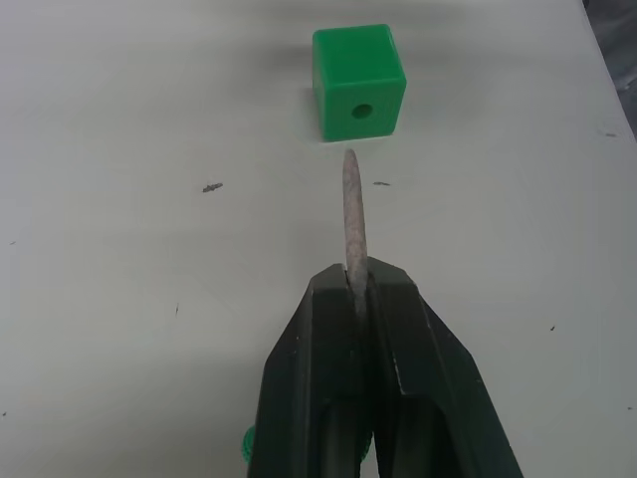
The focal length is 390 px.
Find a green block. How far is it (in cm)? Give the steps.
Location: (358, 82)
Opposite edges: (353, 27), (364, 138)
Size in the image = √((364 − 353)² + (138 − 27)²) = 112 px
Physical size ≈ 4.0 cm
Distance = focal length × physical size / size in the image = 390 × 4.0 / 112 = 13.9 cm
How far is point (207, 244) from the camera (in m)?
0.13
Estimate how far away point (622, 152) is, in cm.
15.6
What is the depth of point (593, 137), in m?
0.16
